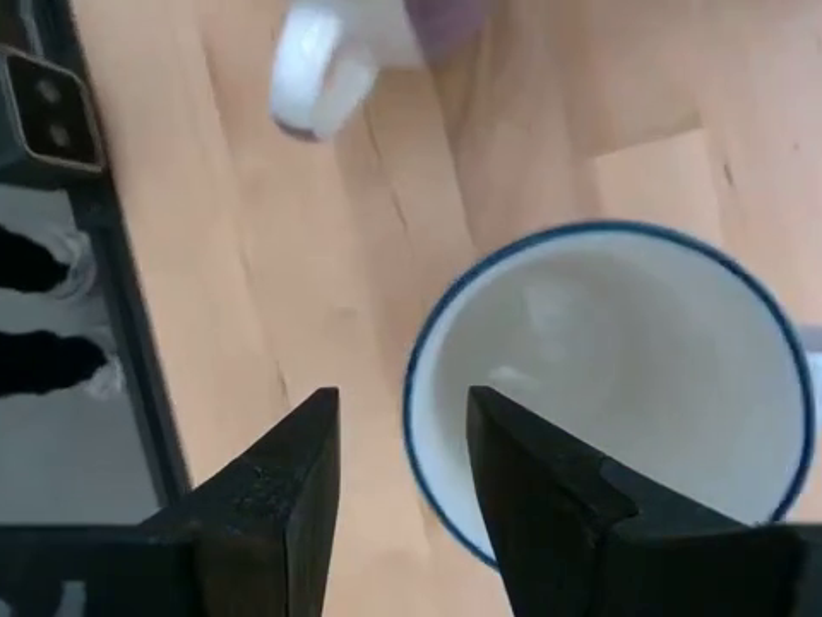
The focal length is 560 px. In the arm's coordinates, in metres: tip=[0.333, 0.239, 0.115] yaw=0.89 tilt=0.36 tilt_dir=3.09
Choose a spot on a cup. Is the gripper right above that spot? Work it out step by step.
Cup: pixel (721, 362)
Where the gripper would land: (447, 335)
Offset right in the image ≈ 0.071 m
Offset up in the image ≈ 0.005 m (measured parallel to the ground, though from here the point appears below the landing spot)
Image right, in the arm's axes = (cos(yaw), sin(yaw)) = (cos(0.89), sin(0.89)) = (0.629, 0.777)
Image up, in the arm's axes = (-sin(yaw), cos(yaw)) = (-0.777, 0.629)
Move = offset right × image right + offset up × image up = 0.071 × (0.629, 0.777) + 0.005 × (-0.777, 0.629) = (0.041, 0.058) m
Target = tip + move = (0.333, 0.239) + (0.041, 0.058) = (0.374, 0.297) m
Distance to move = √(0.041² + 0.058²) = 0.071 m
Lined up (within 0.02 m)? 0.071 ≥ 0.02, so no
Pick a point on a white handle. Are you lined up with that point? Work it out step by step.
White handle: pixel (314, 101)
Where the gripper would land: (447, 335)
Offset right in the image ≈ -0.032 m
Offset up in the image ≈ 0.073 m
Image right, in the arm's axes = (cos(yaw), sin(yaw)) = (cos(0.89), sin(0.89)) = (0.629, 0.777)
Image up, in the arm's axes = (-sin(yaw), cos(yaw)) = (-0.777, 0.629)
Move = offset right × image right + offset up × image up = -0.032 × (0.629, 0.777) + 0.073 × (-0.777, 0.629) = (-0.077, 0.021) m
Target = tip + move = (0.333, 0.239) + (-0.077, 0.021) = (0.256, 0.260) m
Distance to move = √((-0.077)² + 0.021²) = 0.080 m
Lined up (within 0.02 m)? 0.080 ≥ 0.02, so no
